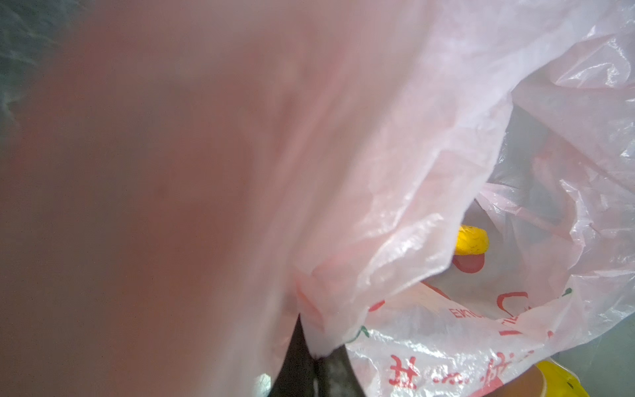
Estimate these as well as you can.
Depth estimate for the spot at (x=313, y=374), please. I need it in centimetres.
6.0 cm
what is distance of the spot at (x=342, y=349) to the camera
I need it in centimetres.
6.8 cm
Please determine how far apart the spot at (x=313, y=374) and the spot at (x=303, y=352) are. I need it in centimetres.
0.6 cm
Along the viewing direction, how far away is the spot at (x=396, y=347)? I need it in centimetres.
9.6 cm
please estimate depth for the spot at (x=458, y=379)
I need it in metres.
0.104 m
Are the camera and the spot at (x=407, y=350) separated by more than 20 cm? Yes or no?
No
